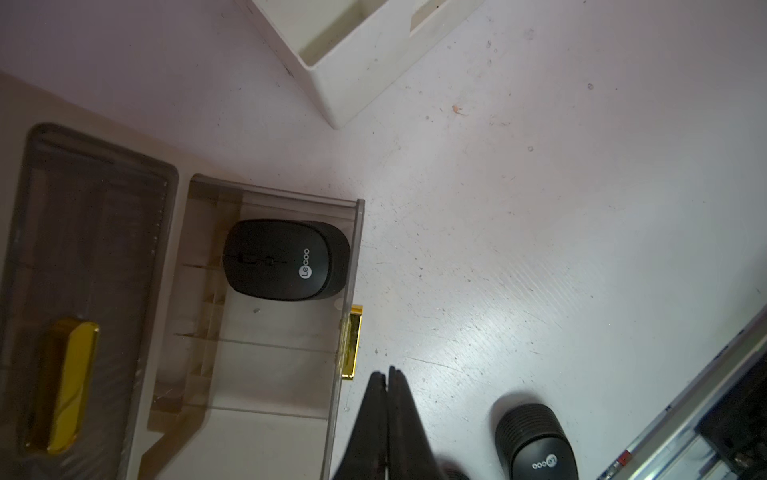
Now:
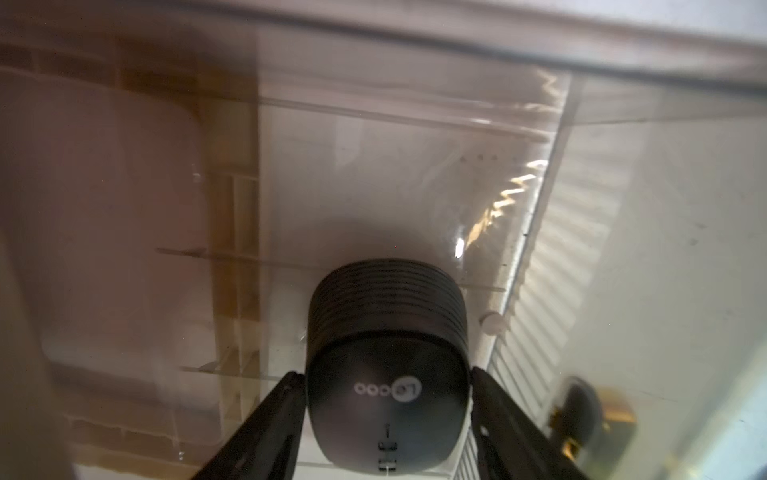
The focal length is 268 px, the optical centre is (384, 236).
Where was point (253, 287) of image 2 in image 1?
[218, 295]
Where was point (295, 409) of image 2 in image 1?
on the gripper
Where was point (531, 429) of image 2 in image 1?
on the gripper
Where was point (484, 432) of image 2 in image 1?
on the gripper
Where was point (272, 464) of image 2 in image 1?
on the gripper
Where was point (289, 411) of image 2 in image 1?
on the gripper
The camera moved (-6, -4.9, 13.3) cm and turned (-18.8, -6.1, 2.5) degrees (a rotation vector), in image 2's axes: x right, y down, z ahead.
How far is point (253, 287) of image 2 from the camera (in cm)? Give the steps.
Same point in image 1: (218, 295)
Lens distortion: small
Without the rotation = (218, 295) rotated by (18.8, 6.1, -2.5) degrees = (259, 211)
Disparity in y = 211 - 287 = -76 px
Pixels from centre = 211 - 236 = -25 px
Depth = (focal length * move down - pixels from centre * move ahead) / disparity = (268 * (-4.9) - (-25) * 13.3) / (-76) = (-1313.2 - (-332.5)) / (-76) = -980.7 / (-76) = 12.9 cm
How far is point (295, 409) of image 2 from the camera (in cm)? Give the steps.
Same point in image 1: it moves with the camera, so can't triangulate
Estimated depth: about 9.0 cm
